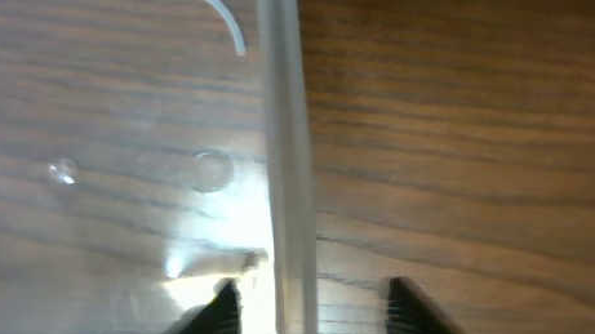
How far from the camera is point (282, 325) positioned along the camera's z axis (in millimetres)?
190

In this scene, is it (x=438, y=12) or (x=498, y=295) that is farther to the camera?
(x=498, y=295)

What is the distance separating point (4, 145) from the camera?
17.3cm

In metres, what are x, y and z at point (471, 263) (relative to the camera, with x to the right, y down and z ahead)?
(0.076, 0.042, 0.180)

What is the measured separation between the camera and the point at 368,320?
7.39 inches

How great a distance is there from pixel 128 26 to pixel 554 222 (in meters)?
0.191

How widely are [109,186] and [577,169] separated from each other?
0.194 m

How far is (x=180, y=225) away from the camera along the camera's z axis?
7.06 inches

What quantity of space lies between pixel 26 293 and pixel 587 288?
0.249m

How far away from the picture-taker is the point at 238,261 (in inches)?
7.19

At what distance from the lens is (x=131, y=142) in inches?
6.76

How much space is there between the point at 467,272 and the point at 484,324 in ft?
0.090

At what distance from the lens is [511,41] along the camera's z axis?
15.7cm

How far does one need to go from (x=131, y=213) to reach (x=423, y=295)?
0.131m

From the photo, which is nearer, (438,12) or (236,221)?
(438,12)

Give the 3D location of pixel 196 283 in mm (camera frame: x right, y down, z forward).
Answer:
(-44, 51, 186)

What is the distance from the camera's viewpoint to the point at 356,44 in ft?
0.524

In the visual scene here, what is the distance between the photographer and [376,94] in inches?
6.46

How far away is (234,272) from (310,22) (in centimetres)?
10.9

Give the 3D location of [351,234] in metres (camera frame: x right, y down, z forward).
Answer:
(0.023, 0.028, 0.178)
